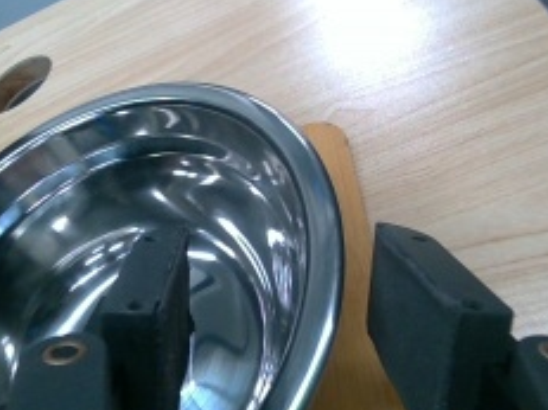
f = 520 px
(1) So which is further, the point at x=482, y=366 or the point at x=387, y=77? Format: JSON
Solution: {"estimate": "point at x=387, y=77"}
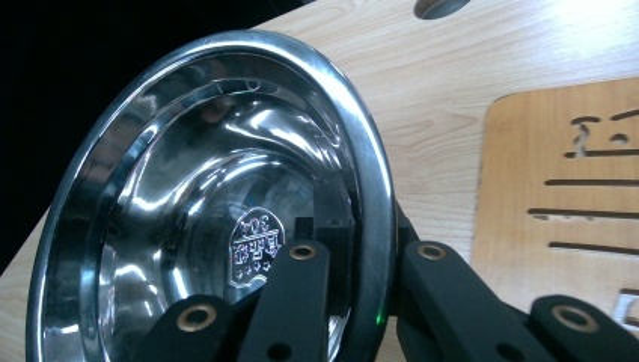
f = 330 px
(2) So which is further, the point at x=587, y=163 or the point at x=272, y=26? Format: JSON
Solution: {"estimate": "point at x=272, y=26"}
